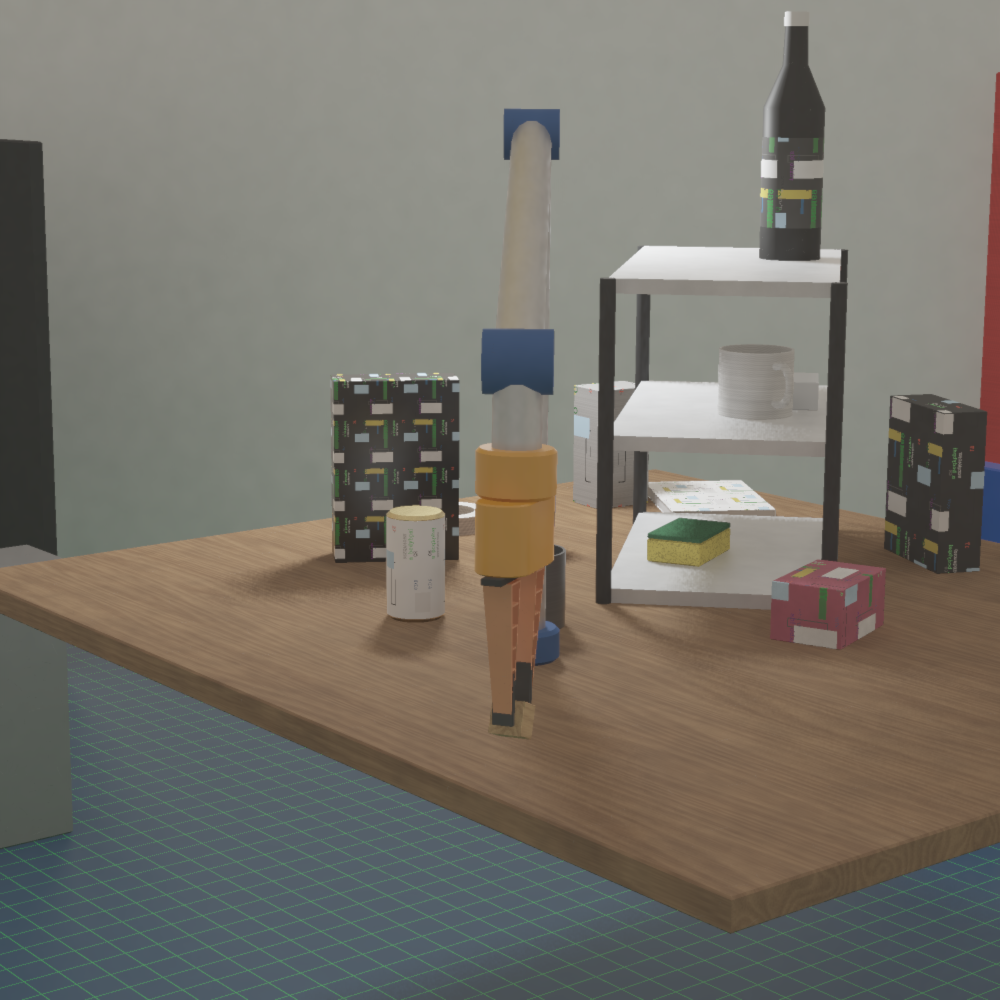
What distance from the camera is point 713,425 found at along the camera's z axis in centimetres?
256.1

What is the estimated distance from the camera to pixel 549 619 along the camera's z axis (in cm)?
239.3

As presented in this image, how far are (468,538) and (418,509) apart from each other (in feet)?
1.395

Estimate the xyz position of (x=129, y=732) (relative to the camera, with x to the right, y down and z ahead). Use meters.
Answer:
(-0.794, 0.498, 4.649)

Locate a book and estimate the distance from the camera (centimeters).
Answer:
(708, 498), 305.5 centimeters

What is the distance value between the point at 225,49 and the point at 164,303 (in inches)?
27.56

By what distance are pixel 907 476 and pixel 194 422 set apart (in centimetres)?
348.9

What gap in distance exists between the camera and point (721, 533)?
2.691 metres

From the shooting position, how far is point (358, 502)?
8.887ft

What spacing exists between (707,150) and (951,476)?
10.495 feet

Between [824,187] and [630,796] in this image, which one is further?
[824,187]

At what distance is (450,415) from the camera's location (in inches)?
106.42

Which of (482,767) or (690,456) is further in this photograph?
(690,456)

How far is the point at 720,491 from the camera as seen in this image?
3.105m

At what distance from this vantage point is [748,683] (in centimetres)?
220.0

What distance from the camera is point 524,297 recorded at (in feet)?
5.971

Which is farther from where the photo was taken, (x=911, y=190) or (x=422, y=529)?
(x=911, y=190)

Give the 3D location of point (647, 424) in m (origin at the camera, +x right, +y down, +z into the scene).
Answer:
(0.174, -0.089, 2.566)
